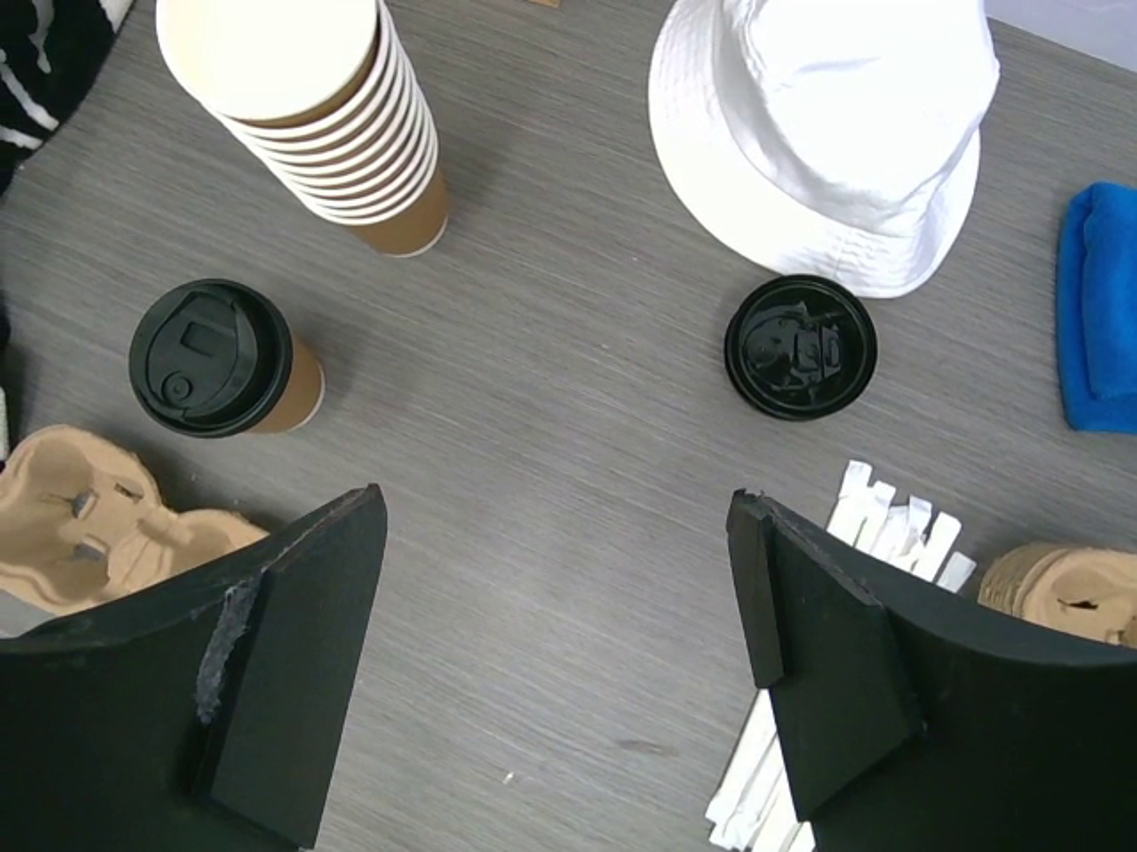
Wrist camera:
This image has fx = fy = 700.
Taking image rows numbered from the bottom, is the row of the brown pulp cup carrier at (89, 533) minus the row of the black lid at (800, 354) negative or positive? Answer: negative
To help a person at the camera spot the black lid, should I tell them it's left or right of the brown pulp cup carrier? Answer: right
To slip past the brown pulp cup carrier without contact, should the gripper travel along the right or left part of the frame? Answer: right
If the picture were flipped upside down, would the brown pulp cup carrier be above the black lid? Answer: yes
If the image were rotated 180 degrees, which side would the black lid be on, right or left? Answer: left
